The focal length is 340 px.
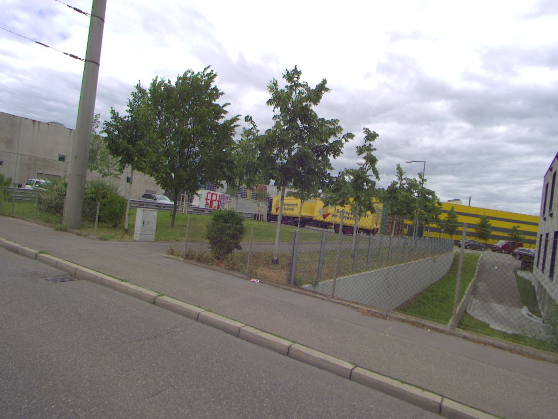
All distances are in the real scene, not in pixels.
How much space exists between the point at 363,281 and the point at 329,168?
338 centimetres

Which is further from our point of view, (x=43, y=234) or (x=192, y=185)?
(x=192, y=185)

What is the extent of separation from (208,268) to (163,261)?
1.27 metres

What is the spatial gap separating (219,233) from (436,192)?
21104 mm

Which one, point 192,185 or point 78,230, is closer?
point 78,230

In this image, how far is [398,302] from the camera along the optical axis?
14160 mm

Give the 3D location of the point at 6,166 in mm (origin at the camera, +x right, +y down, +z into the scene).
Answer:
(-27059, -4077, 35194)

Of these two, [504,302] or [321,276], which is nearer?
[321,276]

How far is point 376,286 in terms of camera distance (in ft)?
37.2

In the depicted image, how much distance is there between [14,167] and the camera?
36.1m

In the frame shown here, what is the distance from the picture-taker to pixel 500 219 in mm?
65553

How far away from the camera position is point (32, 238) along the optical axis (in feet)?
31.2

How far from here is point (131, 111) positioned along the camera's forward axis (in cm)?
1263

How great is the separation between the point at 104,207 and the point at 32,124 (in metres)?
30.1

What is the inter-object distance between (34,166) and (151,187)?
13321mm

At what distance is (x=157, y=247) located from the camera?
10.7 metres

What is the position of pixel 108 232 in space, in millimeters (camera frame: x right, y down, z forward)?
(-6352, 831, 13063)

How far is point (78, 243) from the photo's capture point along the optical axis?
9.53 metres

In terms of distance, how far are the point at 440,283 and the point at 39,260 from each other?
21767 mm

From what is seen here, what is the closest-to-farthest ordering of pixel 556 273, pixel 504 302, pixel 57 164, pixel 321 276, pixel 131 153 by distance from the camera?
pixel 321 276 → pixel 131 153 → pixel 556 273 → pixel 504 302 → pixel 57 164

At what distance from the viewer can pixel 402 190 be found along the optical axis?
19590 mm

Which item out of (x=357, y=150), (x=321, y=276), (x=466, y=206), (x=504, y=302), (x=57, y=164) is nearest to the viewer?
(x=321, y=276)

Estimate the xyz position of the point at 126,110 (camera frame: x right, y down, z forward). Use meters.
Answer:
(-5.35, -3.34, 12.33)
